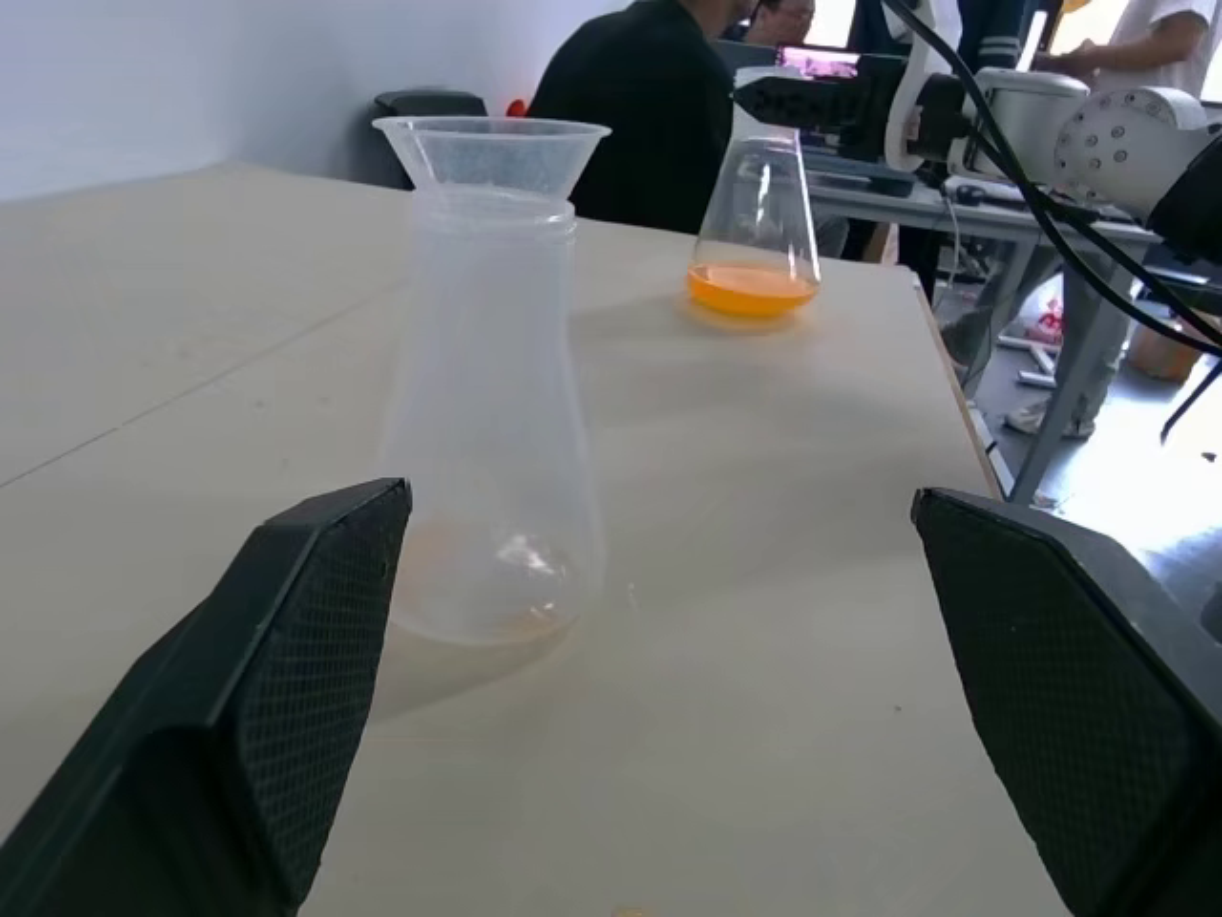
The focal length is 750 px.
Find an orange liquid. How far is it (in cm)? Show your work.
Position in the image: (745, 291)
Edge pixels: (690, 291), (816, 291)
Size in the image = 816 − 690 = 126 px
True size ≈ 8.4 cm
Distance = focal length × true size ÷ size in the image = 750 × 8.4 ÷ 126 = 50.0 cm
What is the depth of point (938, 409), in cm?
42.8
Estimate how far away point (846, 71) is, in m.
0.416
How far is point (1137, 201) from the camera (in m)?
0.361
